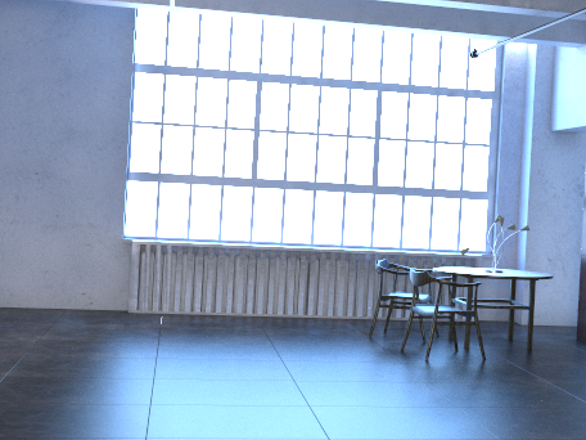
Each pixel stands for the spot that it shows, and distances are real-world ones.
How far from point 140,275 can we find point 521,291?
15.5 ft

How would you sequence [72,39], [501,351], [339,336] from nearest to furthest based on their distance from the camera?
[501,351]
[339,336]
[72,39]

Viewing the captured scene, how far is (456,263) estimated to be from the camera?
566 inches

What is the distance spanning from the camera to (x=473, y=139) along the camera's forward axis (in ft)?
48.3

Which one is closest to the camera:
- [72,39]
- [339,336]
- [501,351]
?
[501,351]

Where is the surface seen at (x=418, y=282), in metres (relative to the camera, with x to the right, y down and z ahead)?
(1.21, 0.61, 11.02)

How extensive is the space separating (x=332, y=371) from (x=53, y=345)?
2.73m

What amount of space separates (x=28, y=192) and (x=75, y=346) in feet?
11.9

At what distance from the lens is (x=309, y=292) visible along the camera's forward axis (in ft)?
46.6

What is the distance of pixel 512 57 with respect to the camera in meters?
14.6

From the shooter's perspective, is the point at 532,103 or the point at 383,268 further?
the point at 532,103

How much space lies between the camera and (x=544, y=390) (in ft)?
30.4

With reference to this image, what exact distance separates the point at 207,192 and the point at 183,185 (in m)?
0.30

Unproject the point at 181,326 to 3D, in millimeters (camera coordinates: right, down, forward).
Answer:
(-1197, 1162, 12861)

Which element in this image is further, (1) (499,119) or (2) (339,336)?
(1) (499,119)

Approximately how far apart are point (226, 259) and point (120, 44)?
288 cm

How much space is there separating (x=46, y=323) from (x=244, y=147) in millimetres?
3332

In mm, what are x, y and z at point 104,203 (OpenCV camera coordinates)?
(-2229, -197, 14176)

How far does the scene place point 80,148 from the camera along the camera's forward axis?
1413 centimetres

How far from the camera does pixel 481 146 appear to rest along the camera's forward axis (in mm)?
14705

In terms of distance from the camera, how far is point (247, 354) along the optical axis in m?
10.8

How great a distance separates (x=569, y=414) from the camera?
8.20 metres

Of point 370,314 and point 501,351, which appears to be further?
point 370,314
